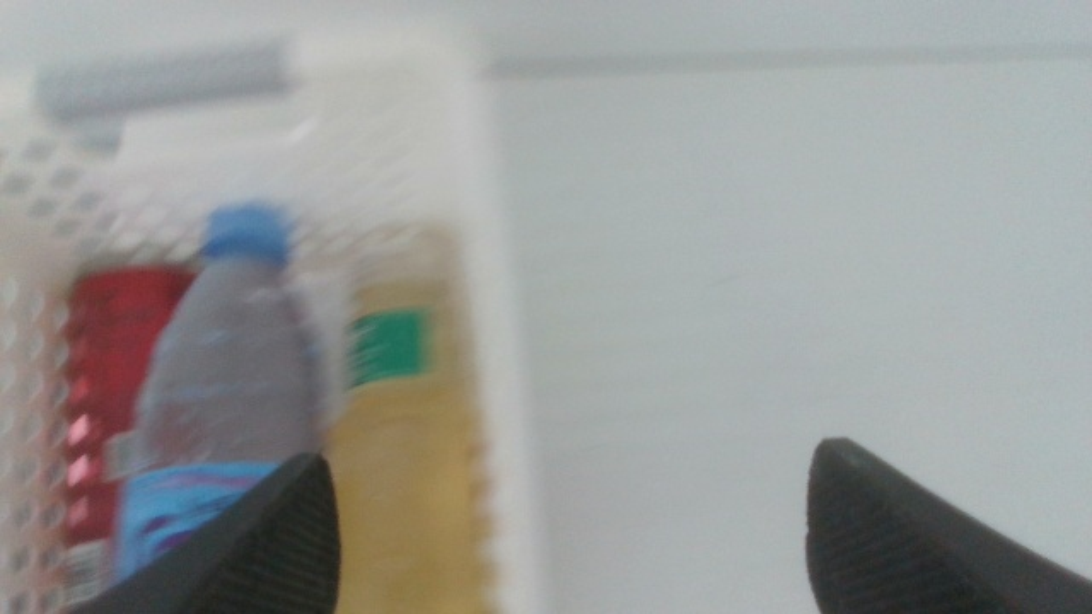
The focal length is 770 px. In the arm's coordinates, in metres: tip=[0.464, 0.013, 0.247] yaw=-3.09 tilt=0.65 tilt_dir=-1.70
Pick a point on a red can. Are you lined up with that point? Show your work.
Red can: at (110, 376)
Where the gripper would land if lowered vertically: (491, 521)
Gap right in the picture ≈ -0.155 m
Gap up in the picture ≈ 0.060 m
Picture right, in the arm's axes = (cos(yaw), sin(yaw)) = (cos(-3.09), sin(-3.09)) = (-0.999, -0.052)
Picture up, in the arm's axes = (-sin(yaw), cos(yaw)) = (0.052, -0.999)
Move = gap right × picture right + gap up × picture up = -0.155 × (-0.999, -0.052) + 0.060 × (0.052, -0.999) = (0.158, -0.052) m
New position = tip + move = (0.464, 0.013) + (0.158, -0.052) = (0.622, -0.039) m
Length of the move = √(0.158² + (-0.052)²) = 0.166 m
Lined up (within 0.02 m)? 0.166 ≥ 0.02, so no
